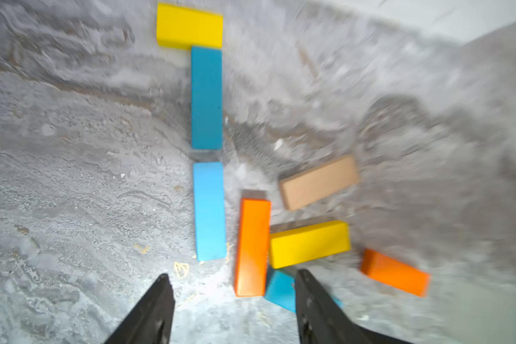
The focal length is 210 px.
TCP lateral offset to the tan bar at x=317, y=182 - 88mm to the right
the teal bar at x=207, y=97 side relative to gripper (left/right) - left
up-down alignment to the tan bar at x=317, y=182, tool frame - 32mm down
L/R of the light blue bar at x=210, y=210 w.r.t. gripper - left
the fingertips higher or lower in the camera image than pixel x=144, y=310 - higher
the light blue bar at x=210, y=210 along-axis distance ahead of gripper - 94mm
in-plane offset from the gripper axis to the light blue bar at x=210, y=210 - 22mm to the left; 40mm down
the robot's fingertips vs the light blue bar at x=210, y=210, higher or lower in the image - lower
